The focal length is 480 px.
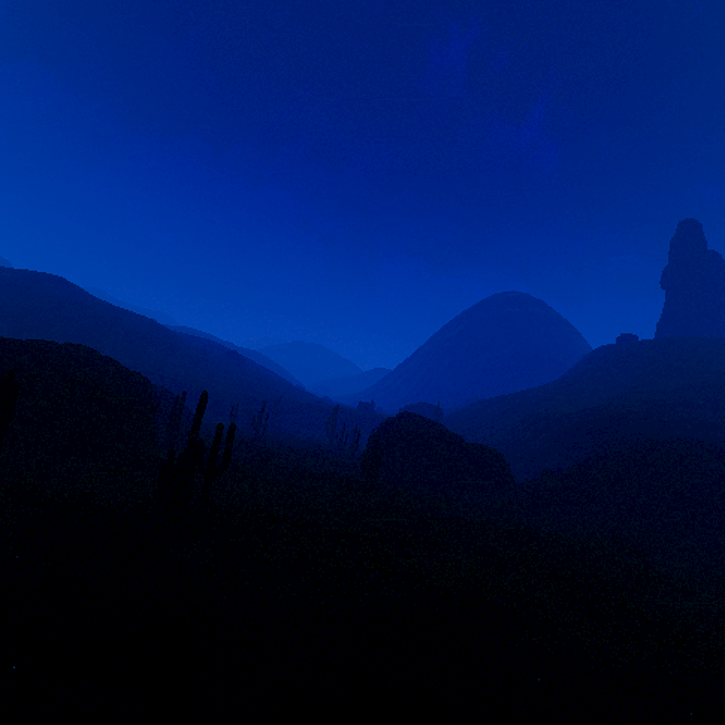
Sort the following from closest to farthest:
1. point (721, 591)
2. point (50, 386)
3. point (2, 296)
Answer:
point (721, 591)
point (50, 386)
point (2, 296)

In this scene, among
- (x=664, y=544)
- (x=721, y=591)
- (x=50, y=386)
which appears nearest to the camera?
(x=721, y=591)

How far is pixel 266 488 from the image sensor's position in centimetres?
2260

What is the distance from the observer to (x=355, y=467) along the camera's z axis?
38.7 meters

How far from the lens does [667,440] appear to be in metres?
39.8

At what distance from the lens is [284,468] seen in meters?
29.9

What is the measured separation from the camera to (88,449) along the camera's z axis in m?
21.8

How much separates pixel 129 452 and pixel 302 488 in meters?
8.32

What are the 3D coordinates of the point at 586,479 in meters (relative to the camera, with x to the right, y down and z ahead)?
(15.19, 7.80, 33.93)

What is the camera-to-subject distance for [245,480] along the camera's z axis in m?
23.2

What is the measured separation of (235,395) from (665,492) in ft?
193

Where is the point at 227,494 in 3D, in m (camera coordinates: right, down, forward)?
(-5.43, 5.22, 19.64)

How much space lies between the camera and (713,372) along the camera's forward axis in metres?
61.4

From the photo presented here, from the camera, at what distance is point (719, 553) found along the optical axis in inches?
1013

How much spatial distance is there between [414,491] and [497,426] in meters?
41.1

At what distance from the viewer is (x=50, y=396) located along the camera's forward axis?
22.2 metres

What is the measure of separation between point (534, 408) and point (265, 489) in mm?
54079

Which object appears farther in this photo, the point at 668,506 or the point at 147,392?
the point at 668,506

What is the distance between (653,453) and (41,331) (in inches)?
2895

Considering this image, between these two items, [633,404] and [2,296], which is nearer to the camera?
[633,404]

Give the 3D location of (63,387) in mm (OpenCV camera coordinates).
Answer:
(-14577, 1201, 23067)

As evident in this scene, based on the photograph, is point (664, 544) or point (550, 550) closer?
point (550, 550)

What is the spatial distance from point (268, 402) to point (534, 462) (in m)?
43.2
